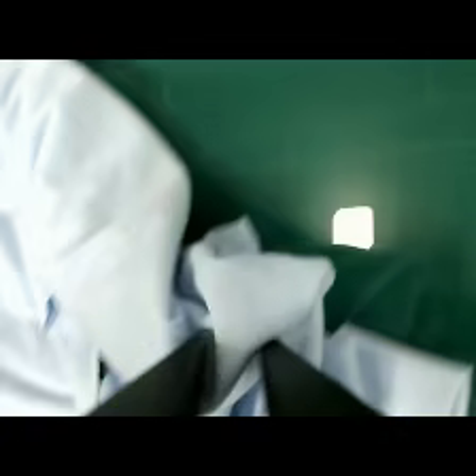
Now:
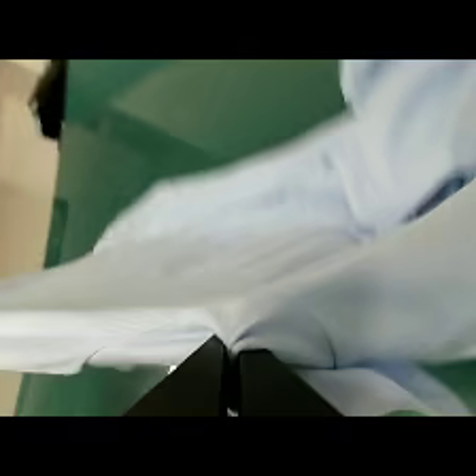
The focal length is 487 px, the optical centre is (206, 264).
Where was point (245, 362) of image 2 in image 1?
on the gripper
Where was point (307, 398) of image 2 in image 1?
on the gripper
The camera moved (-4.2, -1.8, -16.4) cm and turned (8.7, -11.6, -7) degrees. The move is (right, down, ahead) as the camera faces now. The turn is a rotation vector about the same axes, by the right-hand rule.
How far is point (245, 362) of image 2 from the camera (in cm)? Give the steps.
Same point in image 1: it moves with the camera, so can't triangulate
Estimated depth ≈ 16.2 cm
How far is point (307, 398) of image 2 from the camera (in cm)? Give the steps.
Same point in image 1: it moves with the camera, so can't triangulate
Estimated depth ≈ 13.3 cm
